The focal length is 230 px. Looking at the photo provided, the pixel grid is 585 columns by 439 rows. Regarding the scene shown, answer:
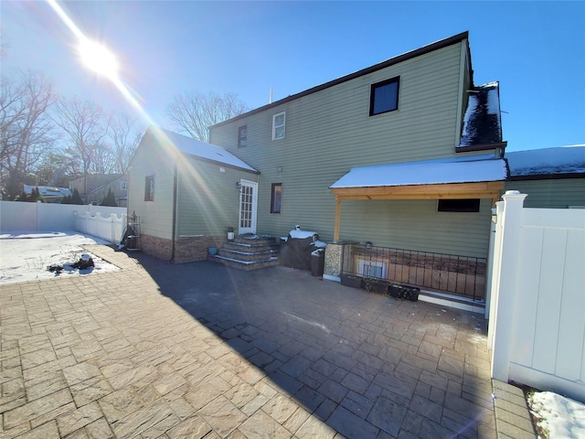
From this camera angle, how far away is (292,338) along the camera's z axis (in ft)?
10.8

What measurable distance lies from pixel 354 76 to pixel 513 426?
885cm

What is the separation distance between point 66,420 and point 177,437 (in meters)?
0.97

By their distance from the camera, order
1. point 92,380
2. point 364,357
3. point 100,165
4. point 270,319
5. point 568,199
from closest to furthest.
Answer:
point 92,380 < point 364,357 < point 270,319 < point 568,199 < point 100,165

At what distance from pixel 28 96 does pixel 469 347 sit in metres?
31.1

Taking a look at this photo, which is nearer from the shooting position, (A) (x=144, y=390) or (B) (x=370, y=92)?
(A) (x=144, y=390)

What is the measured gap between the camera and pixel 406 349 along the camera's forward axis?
123 inches

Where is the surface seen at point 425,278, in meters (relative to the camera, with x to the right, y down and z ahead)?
(3.94, 1.75, 6.71)

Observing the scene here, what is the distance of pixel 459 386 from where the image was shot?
2439 mm

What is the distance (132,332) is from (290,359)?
7.62 ft

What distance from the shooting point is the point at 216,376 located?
2414 mm

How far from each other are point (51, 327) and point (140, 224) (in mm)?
7634

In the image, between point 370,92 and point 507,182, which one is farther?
point 370,92

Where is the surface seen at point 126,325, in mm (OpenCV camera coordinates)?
(-2522, 1605, 3443)

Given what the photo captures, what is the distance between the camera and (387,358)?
114 inches

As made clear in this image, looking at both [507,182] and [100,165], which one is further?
[100,165]

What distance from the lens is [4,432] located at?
1.69 m

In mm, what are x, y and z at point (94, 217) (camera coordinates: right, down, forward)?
(-11918, -138, 13641)

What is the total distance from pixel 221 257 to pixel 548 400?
7.98 m

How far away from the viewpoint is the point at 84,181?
27.3 metres

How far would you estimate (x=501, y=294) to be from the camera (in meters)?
2.39

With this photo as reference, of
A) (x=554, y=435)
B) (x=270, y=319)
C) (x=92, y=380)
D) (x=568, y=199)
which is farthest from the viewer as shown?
(x=568, y=199)

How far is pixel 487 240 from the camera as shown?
582 centimetres
